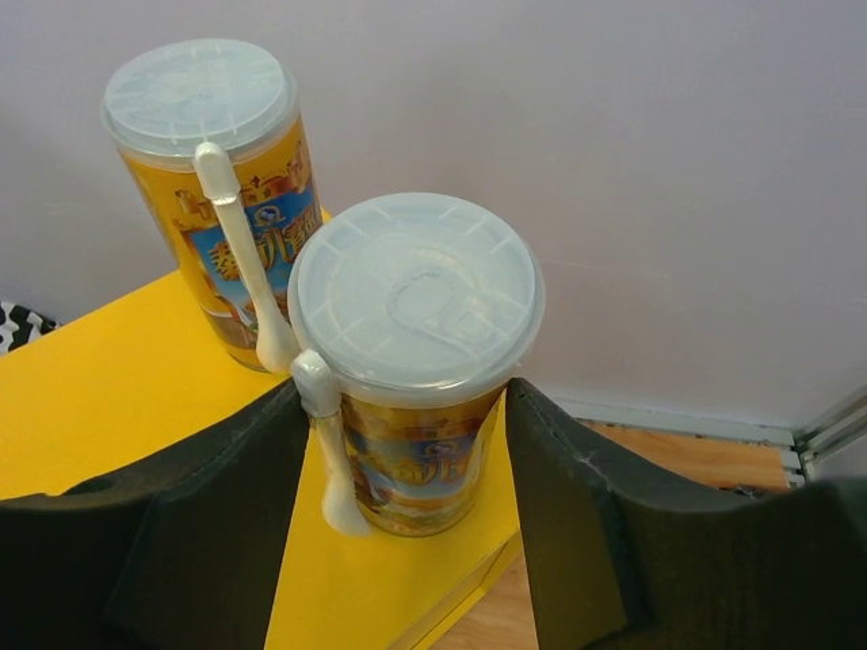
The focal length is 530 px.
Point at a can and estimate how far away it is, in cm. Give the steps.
Location: (416, 291)
Edges: (341, 389), (540, 315)
Size in pixels = √((540 − 341)² + (389 − 315)²) = 212 px
Physical size ≈ 5.0 cm
Depth = focal length × physical size / size in pixels = 530 × 5.0 / 212 = 12.5 cm
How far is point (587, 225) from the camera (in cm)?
44.3
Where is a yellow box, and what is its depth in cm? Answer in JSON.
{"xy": [137, 375], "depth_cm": 27.6}
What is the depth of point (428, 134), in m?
0.396
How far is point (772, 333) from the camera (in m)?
0.522
